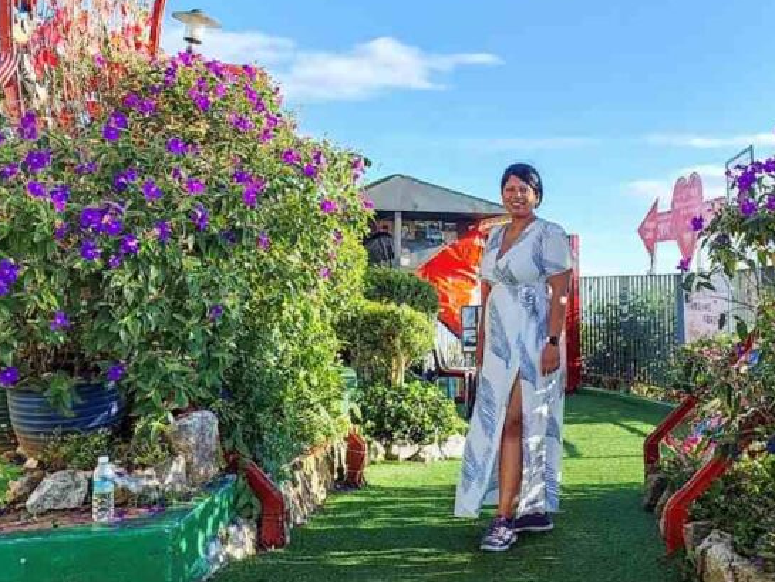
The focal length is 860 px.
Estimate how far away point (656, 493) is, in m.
4.195
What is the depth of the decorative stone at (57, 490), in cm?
311.3
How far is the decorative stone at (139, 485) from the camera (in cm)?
314.3
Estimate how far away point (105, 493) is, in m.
3.023
